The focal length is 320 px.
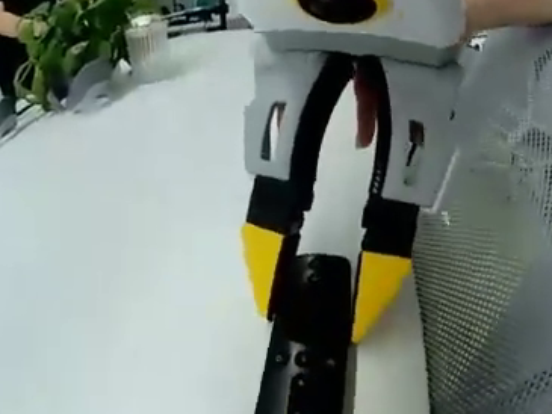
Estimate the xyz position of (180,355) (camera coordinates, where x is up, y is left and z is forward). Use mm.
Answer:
(-81, 55, 159)

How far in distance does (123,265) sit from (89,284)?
29mm

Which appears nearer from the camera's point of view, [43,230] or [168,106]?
[43,230]

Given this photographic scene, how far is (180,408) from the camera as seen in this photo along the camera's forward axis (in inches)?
5.32

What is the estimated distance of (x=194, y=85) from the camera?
525 mm

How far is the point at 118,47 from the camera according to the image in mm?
527

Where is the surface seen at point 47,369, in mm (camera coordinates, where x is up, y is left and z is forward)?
(-92, 148, 145)

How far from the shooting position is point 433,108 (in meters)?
0.116

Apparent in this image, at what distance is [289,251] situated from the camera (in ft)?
0.532

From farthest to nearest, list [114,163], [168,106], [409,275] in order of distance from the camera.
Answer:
[168,106]
[114,163]
[409,275]

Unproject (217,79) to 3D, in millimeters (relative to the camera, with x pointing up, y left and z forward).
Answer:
(237, 107, 548)

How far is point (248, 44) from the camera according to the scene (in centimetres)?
83.5

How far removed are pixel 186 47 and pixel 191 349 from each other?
91.8 cm

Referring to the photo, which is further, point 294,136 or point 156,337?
point 156,337

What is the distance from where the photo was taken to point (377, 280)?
140mm

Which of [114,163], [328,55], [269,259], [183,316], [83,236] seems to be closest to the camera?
[328,55]

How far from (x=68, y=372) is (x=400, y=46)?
234mm

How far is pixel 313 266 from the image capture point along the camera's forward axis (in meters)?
0.185

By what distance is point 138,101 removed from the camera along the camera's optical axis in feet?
1.575

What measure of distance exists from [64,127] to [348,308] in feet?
1.694

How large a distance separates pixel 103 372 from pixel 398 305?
187mm

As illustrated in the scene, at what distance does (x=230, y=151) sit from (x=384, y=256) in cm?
22.7

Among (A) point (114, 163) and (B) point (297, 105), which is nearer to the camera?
(B) point (297, 105)
